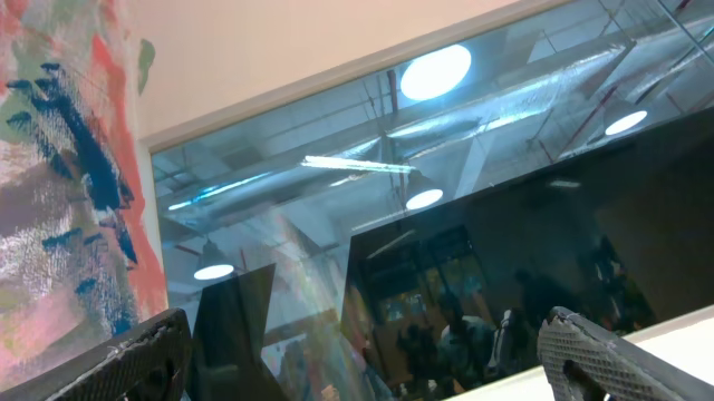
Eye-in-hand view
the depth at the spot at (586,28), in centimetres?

103.7 cm

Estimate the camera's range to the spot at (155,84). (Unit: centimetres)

114.5 cm

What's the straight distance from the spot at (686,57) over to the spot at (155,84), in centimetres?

154.3 cm

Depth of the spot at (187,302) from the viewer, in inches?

36.8 in

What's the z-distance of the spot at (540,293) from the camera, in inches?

32.8 in

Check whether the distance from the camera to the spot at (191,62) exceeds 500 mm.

Yes

